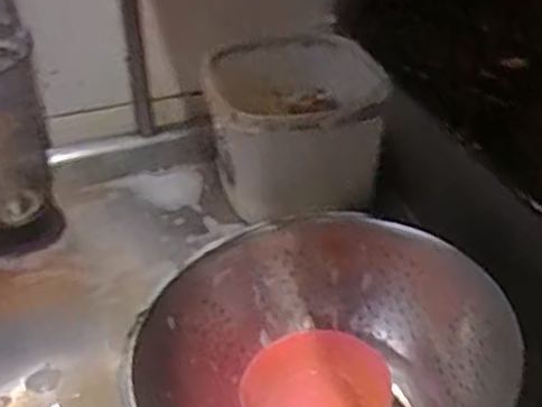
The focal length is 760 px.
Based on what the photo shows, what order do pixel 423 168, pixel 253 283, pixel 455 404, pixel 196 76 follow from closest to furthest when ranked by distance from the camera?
pixel 455 404 → pixel 253 283 → pixel 423 168 → pixel 196 76

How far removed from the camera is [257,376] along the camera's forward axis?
0.72 m

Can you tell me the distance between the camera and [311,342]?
0.72 m

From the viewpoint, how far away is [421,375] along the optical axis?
2.412 ft

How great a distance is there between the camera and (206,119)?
107.0cm

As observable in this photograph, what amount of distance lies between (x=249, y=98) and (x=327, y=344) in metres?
0.44

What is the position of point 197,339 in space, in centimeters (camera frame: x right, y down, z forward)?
(-6.9, 12.9, 72.6)

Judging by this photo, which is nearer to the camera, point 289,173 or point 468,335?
point 468,335

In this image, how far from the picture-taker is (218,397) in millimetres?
721

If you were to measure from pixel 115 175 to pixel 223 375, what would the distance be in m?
0.42

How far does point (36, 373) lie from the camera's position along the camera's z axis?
800 mm

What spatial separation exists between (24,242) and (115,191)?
14.8 centimetres

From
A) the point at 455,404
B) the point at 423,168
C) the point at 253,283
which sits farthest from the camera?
the point at 423,168

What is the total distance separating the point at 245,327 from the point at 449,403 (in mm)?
211

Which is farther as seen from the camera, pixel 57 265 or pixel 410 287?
pixel 57 265

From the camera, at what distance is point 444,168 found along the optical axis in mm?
918

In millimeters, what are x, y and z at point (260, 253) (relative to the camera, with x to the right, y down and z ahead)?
(-10, 51, 763)

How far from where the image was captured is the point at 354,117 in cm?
90.3

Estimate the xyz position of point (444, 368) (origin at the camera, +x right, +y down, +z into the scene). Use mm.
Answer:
(164, 156, 707)

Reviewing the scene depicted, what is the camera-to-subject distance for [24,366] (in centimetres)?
83.1

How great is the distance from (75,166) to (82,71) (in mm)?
127

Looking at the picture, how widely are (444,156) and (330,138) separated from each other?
0.458 feet

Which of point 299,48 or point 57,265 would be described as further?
point 299,48
